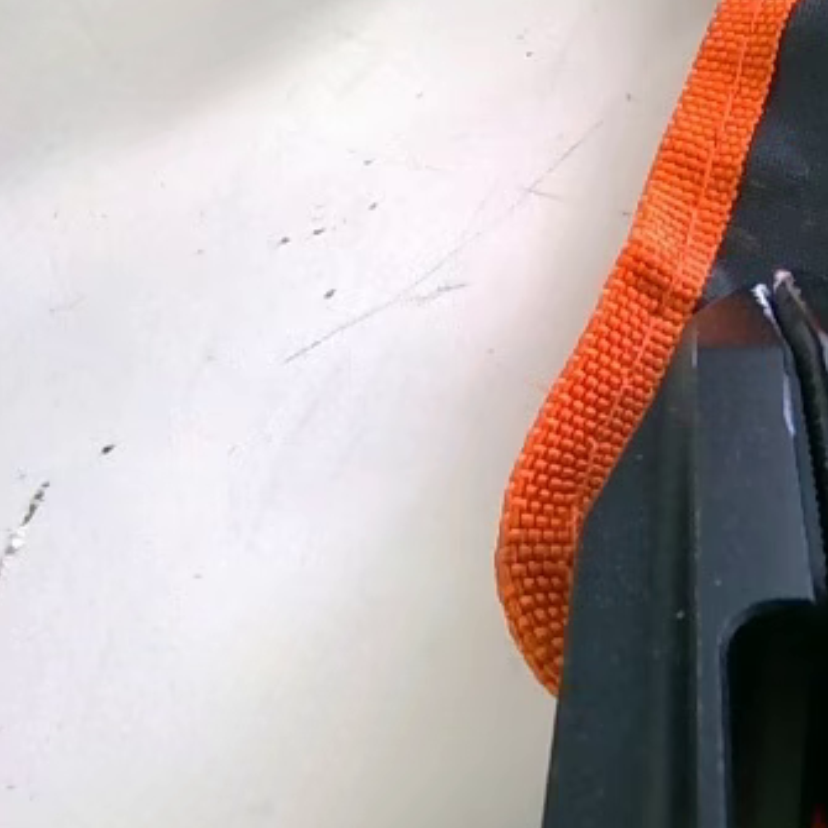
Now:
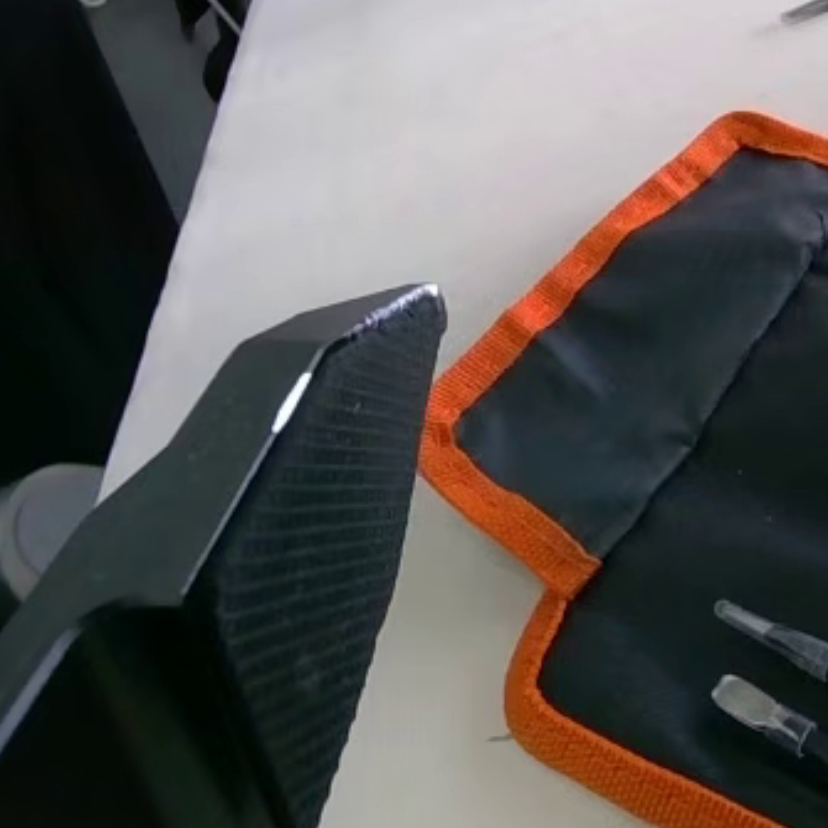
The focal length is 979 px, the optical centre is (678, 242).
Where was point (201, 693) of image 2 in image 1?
on the gripper
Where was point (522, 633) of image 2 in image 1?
out of view
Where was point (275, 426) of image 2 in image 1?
on the gripper
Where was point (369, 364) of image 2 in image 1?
on the gripper
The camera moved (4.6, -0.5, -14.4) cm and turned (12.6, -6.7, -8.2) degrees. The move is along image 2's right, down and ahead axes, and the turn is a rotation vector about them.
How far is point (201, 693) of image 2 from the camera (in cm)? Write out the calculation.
In image 1: it moves with the camera, so can't triangulate
Depth: about 5.9 cm
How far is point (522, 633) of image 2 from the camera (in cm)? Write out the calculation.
In image 1: out of view, so can't triangulate
Depth: about 19.1 cm
